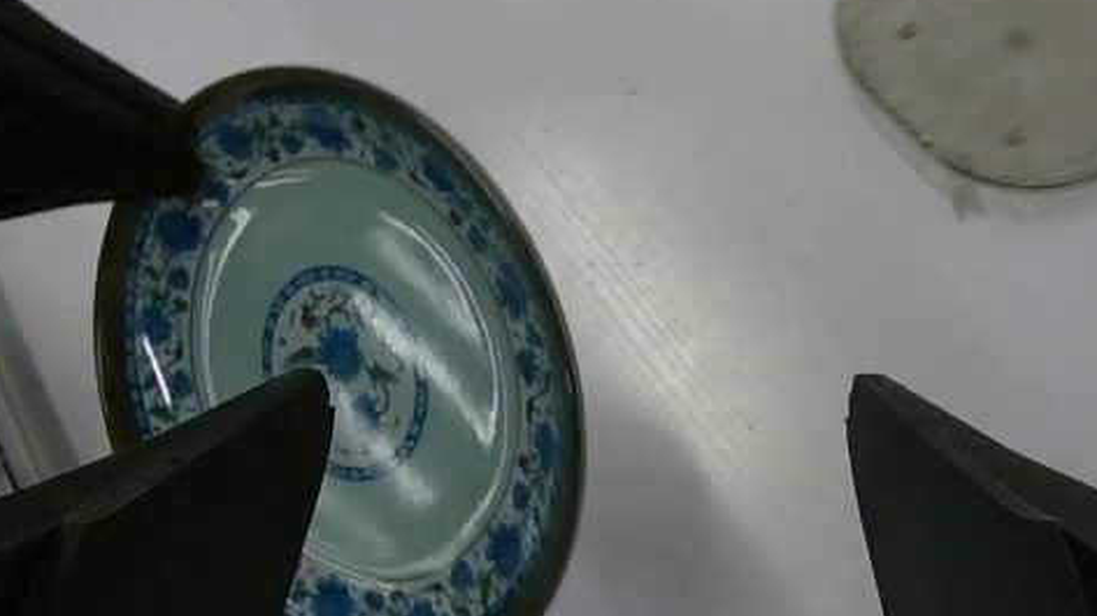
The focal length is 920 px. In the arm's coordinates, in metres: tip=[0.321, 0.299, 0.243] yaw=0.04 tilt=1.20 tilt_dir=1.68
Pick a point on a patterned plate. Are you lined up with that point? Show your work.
Patterned plate: at (345, 245)
Where the gripper would land if it went straight down: (711, 502)
Offset right in the image: about -0.069 m
Offset up in the image: about 0.047 m
Image right, in the arm's axes = (cos(yaw), sin(yaw)) = (cos(0.04), sin(0.04)) = (0.999, 0.040)
Image up, in the arm's axes = (-sin(yaw), cos(yaw)) = (-0.040, 0.999)
Move = offset right * image right + offset up * image up = -0.069 * (0.999, 0.040) + 0.047 * (-0.040, 0.999) = (-0.071, 0.044) m
Target = tip + move = (0.321, 0.299) + (-0.071, 0.044) = (0.250, 0.343) m
Length of the move = sqrt((-0.071)^2 + 0.044^2) = 0.084 m
Lined up (within 0.02 m)? 0.084 >= 0.02, so no
